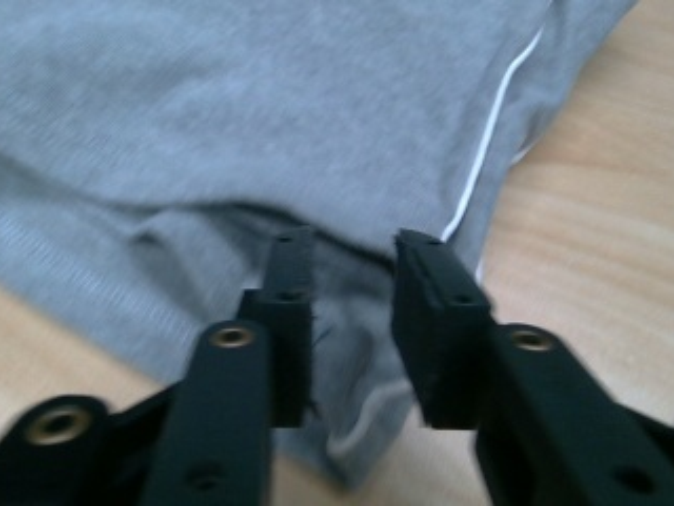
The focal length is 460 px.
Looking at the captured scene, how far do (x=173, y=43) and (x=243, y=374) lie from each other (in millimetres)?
149

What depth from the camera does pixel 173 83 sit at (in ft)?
0.528

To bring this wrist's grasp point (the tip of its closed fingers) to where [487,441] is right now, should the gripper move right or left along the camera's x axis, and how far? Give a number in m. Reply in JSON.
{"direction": "right", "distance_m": 0.019}

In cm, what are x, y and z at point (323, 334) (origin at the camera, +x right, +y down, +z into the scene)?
(-0.3, 1.9, 10.7)

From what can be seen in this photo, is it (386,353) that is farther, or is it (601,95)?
(601,95)

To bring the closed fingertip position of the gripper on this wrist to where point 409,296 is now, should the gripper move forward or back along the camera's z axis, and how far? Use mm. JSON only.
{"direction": "back", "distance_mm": 28}

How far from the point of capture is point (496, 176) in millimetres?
152

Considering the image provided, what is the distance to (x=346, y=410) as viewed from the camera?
0.100m

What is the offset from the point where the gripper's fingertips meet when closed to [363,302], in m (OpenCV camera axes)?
(0.002, 0.006, 0.001)

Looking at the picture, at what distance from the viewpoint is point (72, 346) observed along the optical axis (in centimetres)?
12.2

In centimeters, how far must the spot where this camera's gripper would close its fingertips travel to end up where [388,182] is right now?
4.5

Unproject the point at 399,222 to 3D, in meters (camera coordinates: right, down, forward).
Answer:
(0.018, -0.009, 0.133)

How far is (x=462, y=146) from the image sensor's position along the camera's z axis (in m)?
0.160

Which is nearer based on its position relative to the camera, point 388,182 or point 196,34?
point 388,182

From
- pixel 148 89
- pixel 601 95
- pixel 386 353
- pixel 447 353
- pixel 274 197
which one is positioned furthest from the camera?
pixel 601 95

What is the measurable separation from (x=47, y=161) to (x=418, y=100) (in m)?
0.126

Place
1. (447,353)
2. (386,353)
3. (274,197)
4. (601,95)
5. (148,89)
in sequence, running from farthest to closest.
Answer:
(601,95), (148,89), (274,197), (386,353), (447,353)

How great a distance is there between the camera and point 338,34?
0.585 ft

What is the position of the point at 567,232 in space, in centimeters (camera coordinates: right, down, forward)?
(7.8, -0.7, 15.8)

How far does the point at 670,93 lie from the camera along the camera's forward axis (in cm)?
20.0

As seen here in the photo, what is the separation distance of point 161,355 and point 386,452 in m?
0.056

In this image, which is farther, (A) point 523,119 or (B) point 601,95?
(B) point 601,95

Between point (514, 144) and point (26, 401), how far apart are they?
0.550ft

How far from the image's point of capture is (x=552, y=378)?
0.208 ft

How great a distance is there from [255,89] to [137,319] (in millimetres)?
93

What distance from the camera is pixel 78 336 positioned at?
11.8 centimetres
